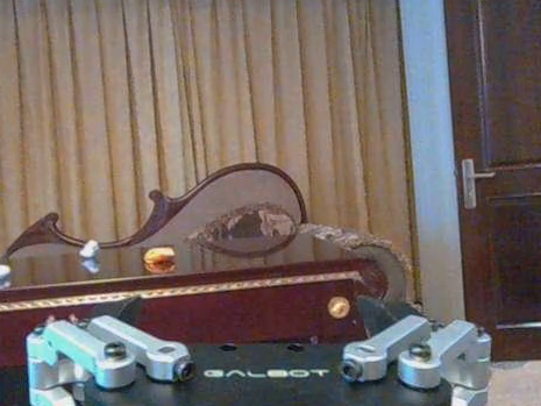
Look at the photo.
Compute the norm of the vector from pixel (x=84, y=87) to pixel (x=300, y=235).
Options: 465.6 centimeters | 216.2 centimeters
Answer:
216.2 centimeters
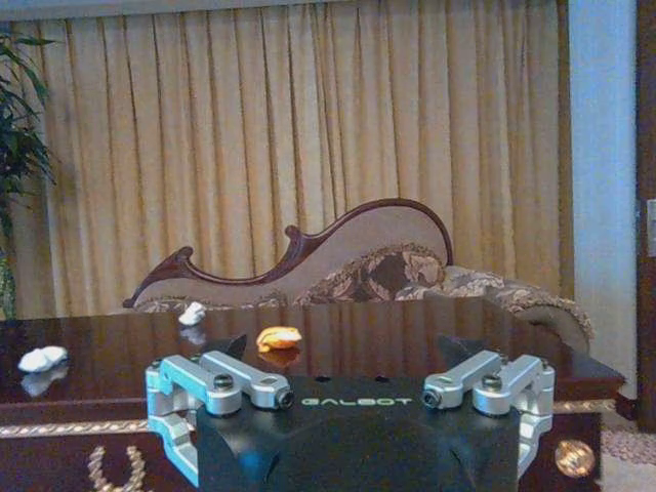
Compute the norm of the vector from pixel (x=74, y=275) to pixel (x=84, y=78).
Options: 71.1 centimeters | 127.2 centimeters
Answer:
127.2 centimeters
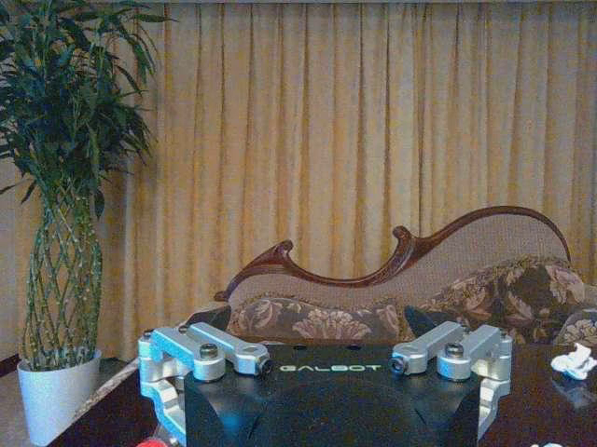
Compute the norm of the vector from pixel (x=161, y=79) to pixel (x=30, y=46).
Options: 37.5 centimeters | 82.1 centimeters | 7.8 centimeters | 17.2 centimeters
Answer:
82.1 centimeters
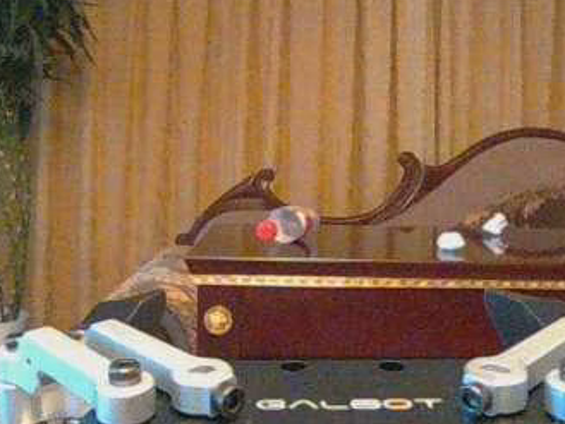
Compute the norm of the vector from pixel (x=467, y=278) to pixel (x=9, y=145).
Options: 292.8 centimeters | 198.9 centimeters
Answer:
198.9 centimeters
